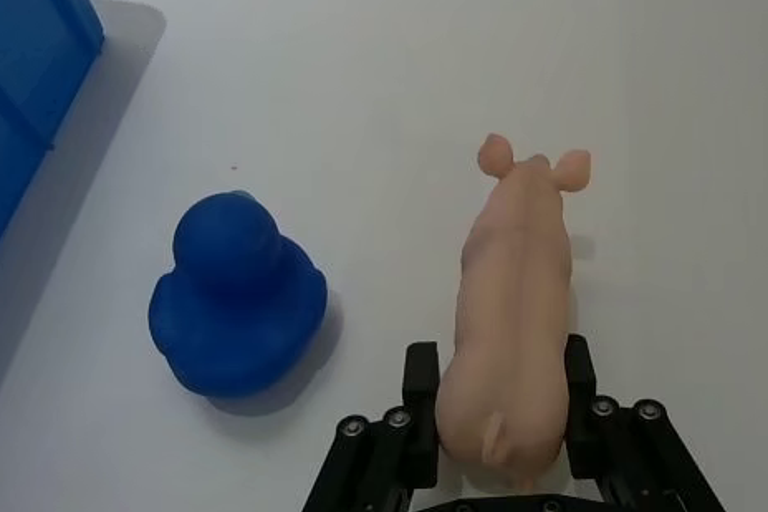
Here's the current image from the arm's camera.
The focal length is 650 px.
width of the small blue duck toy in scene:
4.3 cm
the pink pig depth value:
14.7 cm
